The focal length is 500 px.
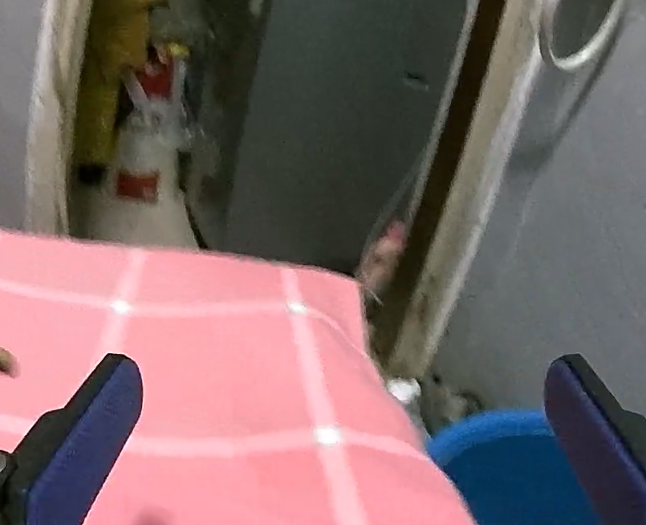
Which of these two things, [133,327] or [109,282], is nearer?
[133,327]

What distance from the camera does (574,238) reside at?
782 millimetres

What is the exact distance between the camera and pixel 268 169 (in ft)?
3.602

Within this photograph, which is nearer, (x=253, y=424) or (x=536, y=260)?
(x=253, y=424)

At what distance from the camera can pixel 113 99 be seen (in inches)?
55.29

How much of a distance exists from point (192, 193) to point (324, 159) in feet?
1.671

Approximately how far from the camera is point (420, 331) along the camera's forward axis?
101.3 cm

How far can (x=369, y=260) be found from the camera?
1264 millimetres

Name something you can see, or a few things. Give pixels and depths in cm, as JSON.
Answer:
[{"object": "pink checked cloth", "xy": [190, 448], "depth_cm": 19.6}]

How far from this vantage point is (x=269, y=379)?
0.780 feet

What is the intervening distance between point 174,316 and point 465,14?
3.695 feet

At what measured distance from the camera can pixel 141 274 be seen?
31.1cm

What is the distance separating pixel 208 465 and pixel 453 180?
2.591 feet

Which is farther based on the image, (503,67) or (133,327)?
(503,67)

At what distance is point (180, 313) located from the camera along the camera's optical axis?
28.0cm

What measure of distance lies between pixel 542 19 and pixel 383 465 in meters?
0.663

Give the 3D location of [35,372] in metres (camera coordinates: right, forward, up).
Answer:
(-0.141, 0.209, -0.057)

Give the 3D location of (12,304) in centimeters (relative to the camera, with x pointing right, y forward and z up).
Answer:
(-17.8, 24.2, -2.8)
